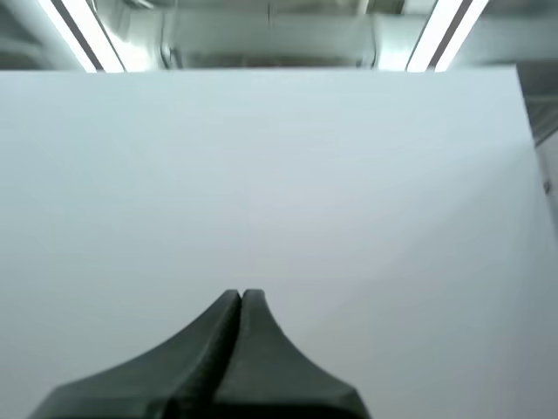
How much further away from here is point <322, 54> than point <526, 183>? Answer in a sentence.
Behind point <526, 183>, at a greater camera distance, sits point <322, 54>, by 54.5 inches.
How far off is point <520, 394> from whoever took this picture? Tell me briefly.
The range from the camera to point <520, 394> is 17.2 inches.
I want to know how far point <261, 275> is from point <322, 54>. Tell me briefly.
The estimated distance from point <322, 54> to point <261, 275> is 69.0 inches.
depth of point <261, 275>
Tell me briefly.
From the lens, point <261, 275> is about 19.2 inches away.
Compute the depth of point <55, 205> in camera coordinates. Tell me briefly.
Point <55, 205> lies at roughly 20.6 inches from the camera.
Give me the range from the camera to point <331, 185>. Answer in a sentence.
The distance between the camera and point <331, 185> comes out to 20.9 inches.
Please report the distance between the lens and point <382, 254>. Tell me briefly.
Along the camera's viewing axis, point <382, 254> is 19.6 inches out.
